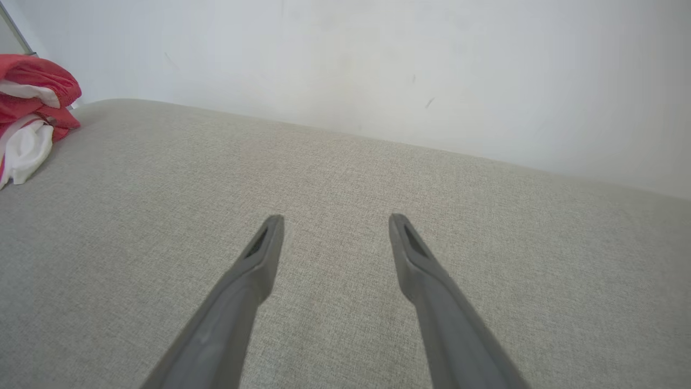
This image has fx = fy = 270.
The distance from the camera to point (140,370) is 14.5 cm.
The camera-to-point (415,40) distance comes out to 38.3 cm.
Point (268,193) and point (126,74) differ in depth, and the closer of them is point (268,193).
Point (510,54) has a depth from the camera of 35.3 cm.
